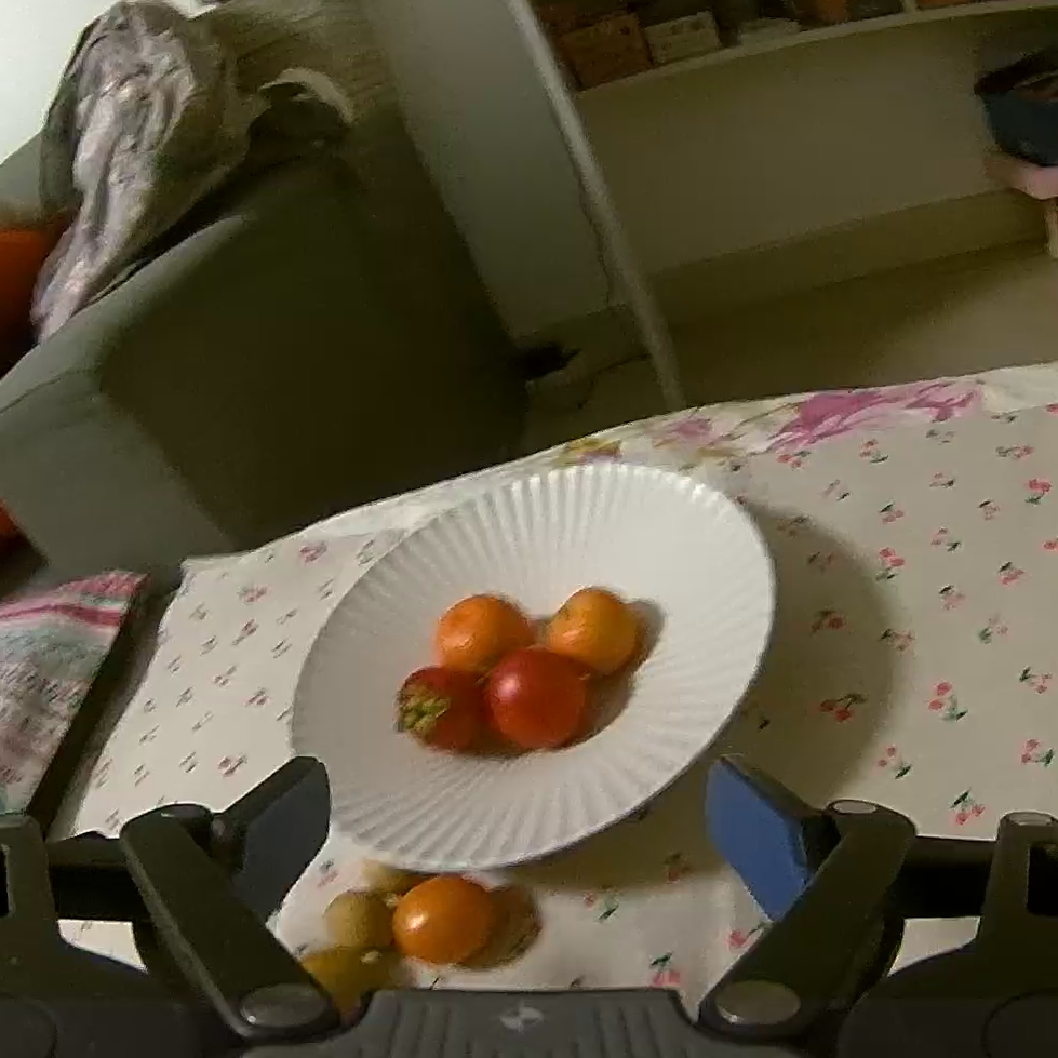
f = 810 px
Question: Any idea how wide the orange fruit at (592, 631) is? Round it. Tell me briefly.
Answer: roughly 3cm

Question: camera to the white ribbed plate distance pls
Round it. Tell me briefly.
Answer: 35cm, roughly.

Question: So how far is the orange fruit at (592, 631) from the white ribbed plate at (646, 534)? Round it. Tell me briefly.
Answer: It's about 6cm.

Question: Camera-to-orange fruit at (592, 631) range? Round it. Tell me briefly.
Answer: Close to 31cm.

